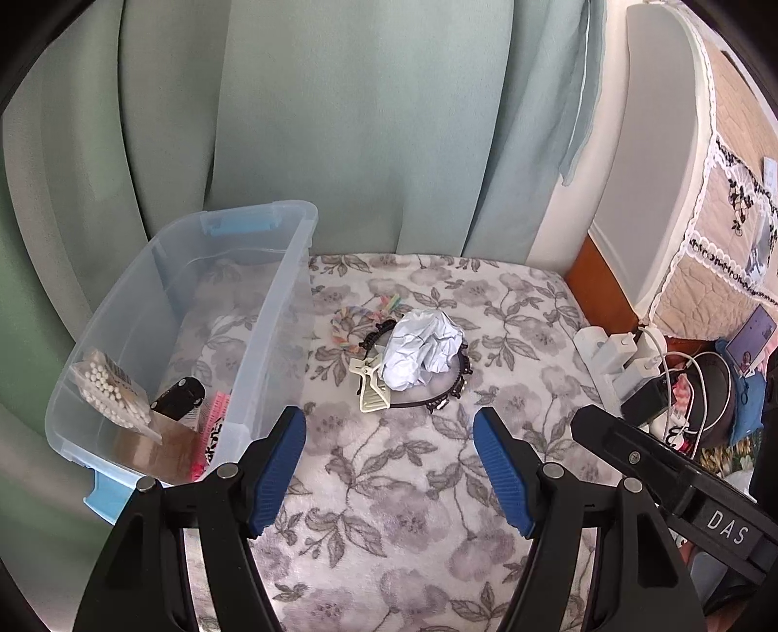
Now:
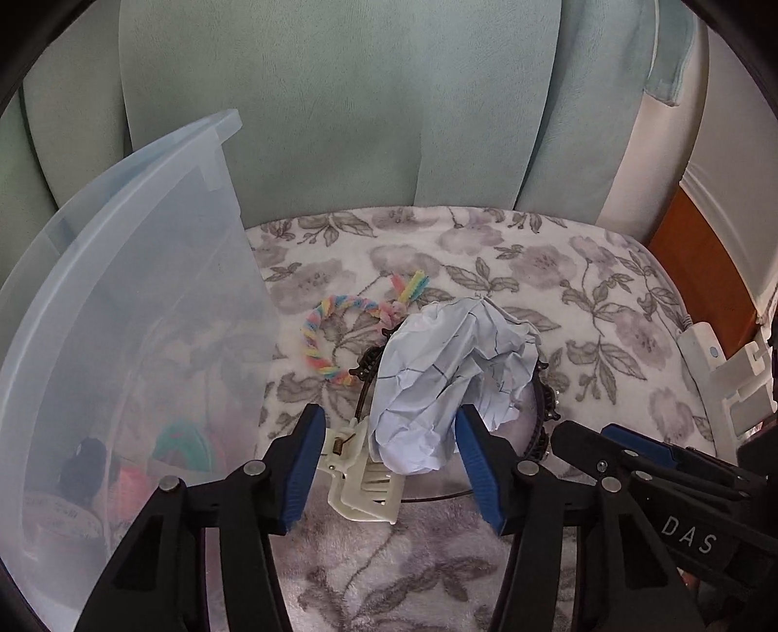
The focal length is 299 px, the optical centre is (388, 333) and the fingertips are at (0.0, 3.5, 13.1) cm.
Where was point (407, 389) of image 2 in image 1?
[408, 342]
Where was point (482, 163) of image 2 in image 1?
[439, 228]
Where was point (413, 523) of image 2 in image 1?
[391, 420]
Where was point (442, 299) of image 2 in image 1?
[409, 310]
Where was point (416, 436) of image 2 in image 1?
[408, 364]
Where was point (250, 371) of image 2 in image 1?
[297, 345]
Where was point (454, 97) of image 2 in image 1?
[426, 186]
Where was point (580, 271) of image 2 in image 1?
[501, 296]
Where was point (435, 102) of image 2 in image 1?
[414, 189]
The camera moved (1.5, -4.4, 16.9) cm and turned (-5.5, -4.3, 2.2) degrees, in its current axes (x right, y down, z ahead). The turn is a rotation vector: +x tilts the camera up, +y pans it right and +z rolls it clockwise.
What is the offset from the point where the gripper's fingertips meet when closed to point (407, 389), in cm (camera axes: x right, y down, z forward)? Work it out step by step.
Same point in image 1: (408, 342)
Lens distortion: small
Corrected for the turn = (408, 342) rotated by (5.5, 4.3, -2.2) degrees = (431, 312)
Shift in y = 312 − 389 = -77 px
Pixels from centre = 312 − 333 = -21 px
Depth = (focal length × move down − pixels from centre × move ahead) ÷ shift = (299 × (-4.4) − (-21) × 16.9) ÷ (-77) = (-1315.6 − (-354.9)) ÷ (-77) = -960.7 ÷ (-77) = 12.5 cm
Right of the camera = (x − centre x) × depth ÷ focal length = (407 − 388) × 12.5 ÷ 299 = 0.8 cm
Down from the camera = (y − centre y) × depth ÷ focal length = (389 − 333) × 12.5 ÷ 299 = 2.3 cm
From the fingertips = (right, down, depth) − fingertips = (0.8, 2.3, 12.5) − (0.0, 3.5, 13.1) = (0.8, -1.2, -0.6) cm
Between the fingers? maybe
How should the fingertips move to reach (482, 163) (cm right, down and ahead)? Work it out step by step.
Same point in image 1: (439, 228)
Lens distortion: too large to triangulate
Depth by eye ≈ 23.0 cm
Right of the camera ≈ 8.5 cm
Down from the camera ≈ -15.5 cm
From the fingertips = (right, down, depth) − fingertips = (8.5, -15.5, 23.0) − (0.0, 3.5, 13.1) = (8.5, -19.0, 9.9) cm
Between the fingers? no
